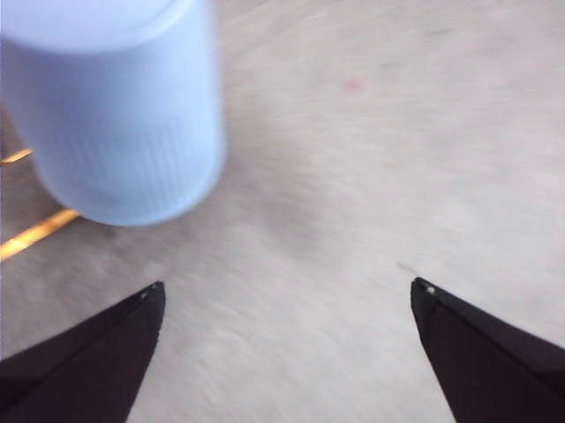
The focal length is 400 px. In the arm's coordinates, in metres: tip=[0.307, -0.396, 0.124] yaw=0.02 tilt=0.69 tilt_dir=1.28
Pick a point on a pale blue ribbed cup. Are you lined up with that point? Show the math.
Pale blue ribbed cup: pixel (110, 94)
Going straight down, the gripper lands at: (243, 311)
Offset right in the picture ≈ -0.057 m
Offset up in the picture ≈ 0.052 m
Picture right, in the arm's axes = (cos(yaw), sin(yaw)) = (cos(0.02), sin(0.02)) = (1.000, 0.020)
Picture up, in the arm's axes = (-sin(yaw), cos(yaw)) = (-0.020, 1.000)
Move = offset right · picture right + offset up · picture up = -0.057 · (1.000, 0.020) + 0.052 · (-0.020, 1.000) = (-0.058, 0.051) m
New position = tip + move = (0.307, -0.396) + (-0.058, 0.051) = (0.249, -0.345) m
Length of the move = √((-0.058)² + 0.051²) = 0.077 m
Lined up (within 0.02 m)? 0.077 ≥ 0.02, so no
